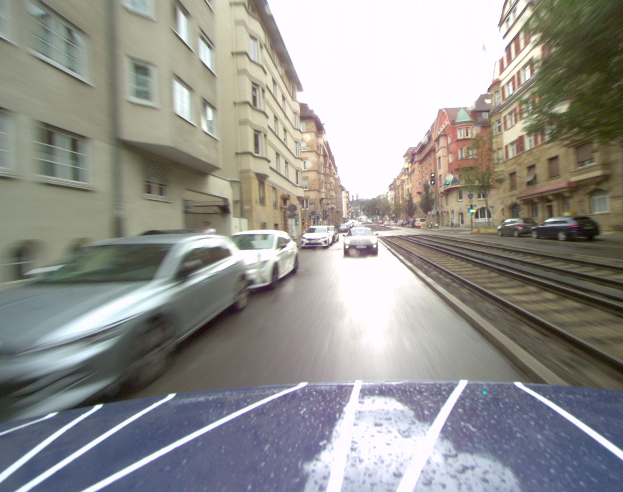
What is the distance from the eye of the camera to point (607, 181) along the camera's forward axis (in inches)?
676

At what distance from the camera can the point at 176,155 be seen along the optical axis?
10.9 metres

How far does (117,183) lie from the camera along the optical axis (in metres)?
9.59

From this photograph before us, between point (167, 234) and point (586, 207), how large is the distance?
2591 cm

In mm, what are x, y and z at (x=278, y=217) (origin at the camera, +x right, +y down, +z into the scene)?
(-2422, -2364, 25741)

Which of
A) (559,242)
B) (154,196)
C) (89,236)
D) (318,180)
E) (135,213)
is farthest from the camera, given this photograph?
(318,180)

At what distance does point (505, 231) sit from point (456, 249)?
9.87 metres

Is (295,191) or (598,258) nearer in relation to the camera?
(598,258)

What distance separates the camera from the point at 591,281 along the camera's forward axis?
7.35 m

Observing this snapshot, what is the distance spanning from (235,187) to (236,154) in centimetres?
204

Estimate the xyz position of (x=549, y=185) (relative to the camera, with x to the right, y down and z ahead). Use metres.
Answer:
(20.22, -5.03, 23.29)

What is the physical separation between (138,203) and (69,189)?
2.17m

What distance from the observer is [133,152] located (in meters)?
10.2

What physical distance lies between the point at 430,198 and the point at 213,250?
5483 centimetres

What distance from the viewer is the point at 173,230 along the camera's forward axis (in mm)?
12122

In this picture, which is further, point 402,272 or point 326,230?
point 326,230

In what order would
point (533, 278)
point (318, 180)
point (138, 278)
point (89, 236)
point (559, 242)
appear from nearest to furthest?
1. point (138, 278)
2. point (533, 278)
3. point (89, 236)
4. point (559, 242)
5. point (318, 180)

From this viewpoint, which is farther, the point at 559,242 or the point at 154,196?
the point at 559,242

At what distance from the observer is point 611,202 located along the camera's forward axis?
56.5 ft

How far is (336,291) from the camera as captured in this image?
786 centimetres

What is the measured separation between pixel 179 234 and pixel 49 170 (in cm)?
372

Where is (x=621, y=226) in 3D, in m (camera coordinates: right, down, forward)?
(19.14, -1.11, 16.41)

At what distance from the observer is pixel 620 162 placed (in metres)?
16.1
